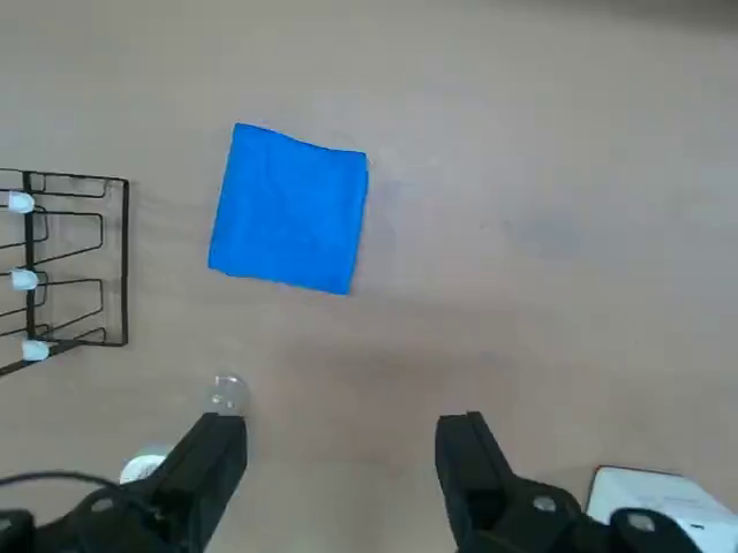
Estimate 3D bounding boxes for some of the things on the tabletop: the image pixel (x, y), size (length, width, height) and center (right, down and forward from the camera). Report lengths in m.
1. blue cloth: [290, 211]; [0.185, 0.181, 0.030]; [-0.099, -0.084, 0.578] m

